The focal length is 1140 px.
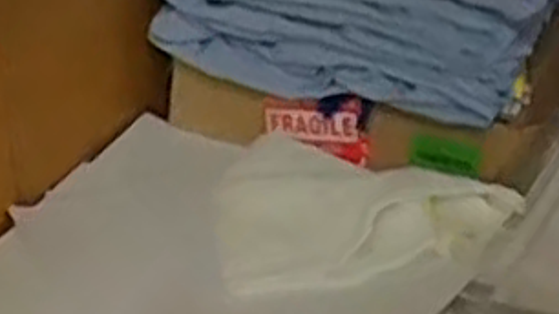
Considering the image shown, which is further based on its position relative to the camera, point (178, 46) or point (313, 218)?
point (178, 46)

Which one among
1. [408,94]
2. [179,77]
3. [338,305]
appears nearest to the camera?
[338,305]

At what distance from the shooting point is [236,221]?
0.730 meters

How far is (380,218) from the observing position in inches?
27.58

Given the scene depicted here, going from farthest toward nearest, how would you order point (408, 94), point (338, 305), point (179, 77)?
point (179, 77), point (408, 94), point (338, 305)

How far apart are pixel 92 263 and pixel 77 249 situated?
20 mm

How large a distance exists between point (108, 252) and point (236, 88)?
0.175 metres

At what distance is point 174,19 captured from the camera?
81.5 cm

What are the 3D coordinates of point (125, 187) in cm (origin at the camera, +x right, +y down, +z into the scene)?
(-10.6, 2.1, 78.6)

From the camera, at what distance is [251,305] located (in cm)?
67.8

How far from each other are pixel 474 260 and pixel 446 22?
159mm

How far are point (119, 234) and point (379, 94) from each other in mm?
196

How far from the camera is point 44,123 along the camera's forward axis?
83.3 cm

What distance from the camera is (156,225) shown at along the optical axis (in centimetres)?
74.2

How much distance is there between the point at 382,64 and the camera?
762mm

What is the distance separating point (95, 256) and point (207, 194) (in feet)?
0.281

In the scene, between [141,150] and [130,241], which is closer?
[130,241]

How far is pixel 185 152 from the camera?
82.0 cm

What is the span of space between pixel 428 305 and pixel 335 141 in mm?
204

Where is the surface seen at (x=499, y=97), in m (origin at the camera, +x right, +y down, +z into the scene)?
(0.146, -0.039, 0.754)

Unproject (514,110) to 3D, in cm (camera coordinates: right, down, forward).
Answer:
(15.7, -3.1, 76.1)

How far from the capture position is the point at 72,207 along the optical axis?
2.517ft

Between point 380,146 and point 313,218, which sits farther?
point 380,146
